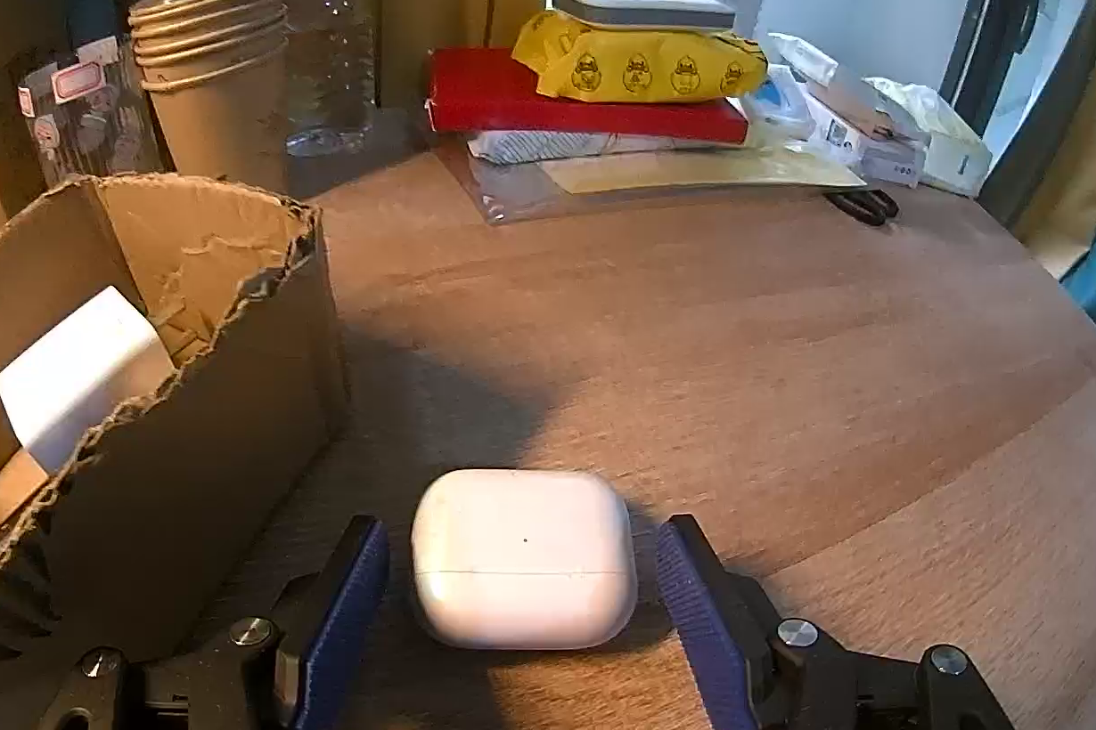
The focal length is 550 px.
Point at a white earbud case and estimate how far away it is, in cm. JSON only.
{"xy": [522, 555], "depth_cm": 11.4}
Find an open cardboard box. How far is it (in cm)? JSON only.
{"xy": [201, 439], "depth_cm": 9.6}
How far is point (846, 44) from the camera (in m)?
1.668
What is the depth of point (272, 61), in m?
0.190
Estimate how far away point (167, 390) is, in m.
0.083
